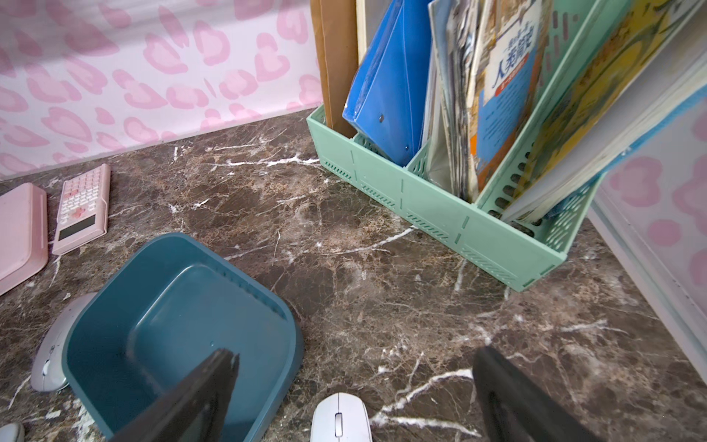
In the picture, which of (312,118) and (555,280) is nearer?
(555,280)

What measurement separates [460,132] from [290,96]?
0.42 m

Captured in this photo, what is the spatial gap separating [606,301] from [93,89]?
0.84 metres

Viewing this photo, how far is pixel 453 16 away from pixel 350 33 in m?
0.12

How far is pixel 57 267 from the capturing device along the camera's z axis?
15.80 inches

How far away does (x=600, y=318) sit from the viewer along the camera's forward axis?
26.4cm

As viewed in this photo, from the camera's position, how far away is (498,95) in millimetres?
242

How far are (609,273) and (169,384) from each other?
52.3cm

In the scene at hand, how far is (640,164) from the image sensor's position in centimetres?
33.1

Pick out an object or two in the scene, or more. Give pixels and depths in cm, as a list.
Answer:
- box (179, 336): 31.6 cm

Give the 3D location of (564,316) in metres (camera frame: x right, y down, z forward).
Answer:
(0.233, 0.096, 0.269)

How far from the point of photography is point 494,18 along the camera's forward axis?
187 millimetres

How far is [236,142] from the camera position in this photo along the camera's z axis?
48.7cm

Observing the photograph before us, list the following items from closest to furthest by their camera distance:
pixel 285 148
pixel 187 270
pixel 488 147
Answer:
pixel 488 147
pixel 187 270
pixel 285 148

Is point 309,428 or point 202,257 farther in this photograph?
point 202,257

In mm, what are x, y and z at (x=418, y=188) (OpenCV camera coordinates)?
(76, -35, 278)

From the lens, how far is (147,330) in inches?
12.82

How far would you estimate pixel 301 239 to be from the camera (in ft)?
1.18
